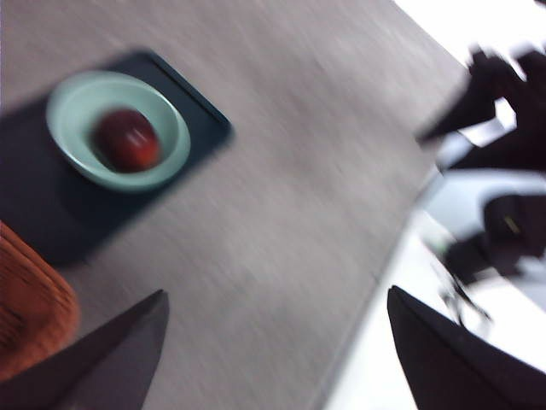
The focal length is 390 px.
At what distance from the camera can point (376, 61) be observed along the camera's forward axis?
2.404 ft

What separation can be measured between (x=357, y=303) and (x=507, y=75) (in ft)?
0.936

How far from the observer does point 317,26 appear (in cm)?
70.6

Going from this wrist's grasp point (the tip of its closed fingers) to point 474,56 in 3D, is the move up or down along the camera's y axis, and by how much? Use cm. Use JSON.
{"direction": "up", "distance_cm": 16.2}

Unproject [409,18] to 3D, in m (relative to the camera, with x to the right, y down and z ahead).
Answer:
(0.291, -0.417, 0.869)

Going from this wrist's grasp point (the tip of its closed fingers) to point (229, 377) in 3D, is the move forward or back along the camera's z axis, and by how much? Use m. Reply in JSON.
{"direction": "forward", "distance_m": 0.248}

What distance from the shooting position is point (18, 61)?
43.5 centimetres

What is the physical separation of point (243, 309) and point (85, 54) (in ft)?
1.189

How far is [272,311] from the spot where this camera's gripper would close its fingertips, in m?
0.308

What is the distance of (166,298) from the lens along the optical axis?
12.3 centimetres

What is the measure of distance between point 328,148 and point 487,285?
0.306 metres

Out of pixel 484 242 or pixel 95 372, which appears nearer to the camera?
pixel 95 372

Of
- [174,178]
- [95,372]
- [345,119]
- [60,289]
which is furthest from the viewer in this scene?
[345,119]

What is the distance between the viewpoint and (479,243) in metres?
0.501

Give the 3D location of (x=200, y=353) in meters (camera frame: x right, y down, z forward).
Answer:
(-0.075, 0.141, 0.371)

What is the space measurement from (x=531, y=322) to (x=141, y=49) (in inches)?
26.44

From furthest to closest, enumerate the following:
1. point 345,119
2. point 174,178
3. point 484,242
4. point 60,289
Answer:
point 345,119, point 484,242, point 174,178, point 60,289

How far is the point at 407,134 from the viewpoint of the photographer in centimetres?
66.7

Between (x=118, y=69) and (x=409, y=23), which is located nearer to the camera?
(x=118, y=69)

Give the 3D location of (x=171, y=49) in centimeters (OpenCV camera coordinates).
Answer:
(-14.8, -21.6, 53.7)

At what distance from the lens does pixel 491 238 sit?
1.523 ft

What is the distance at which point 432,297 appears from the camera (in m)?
0.515

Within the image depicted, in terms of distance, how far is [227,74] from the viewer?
558 mm

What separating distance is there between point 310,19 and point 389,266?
18.48 inches

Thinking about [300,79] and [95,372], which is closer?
[95,372]

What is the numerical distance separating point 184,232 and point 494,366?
0.373 meters

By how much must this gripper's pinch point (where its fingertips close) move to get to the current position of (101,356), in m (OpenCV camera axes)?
(-0.040, 0.003, -0.039)
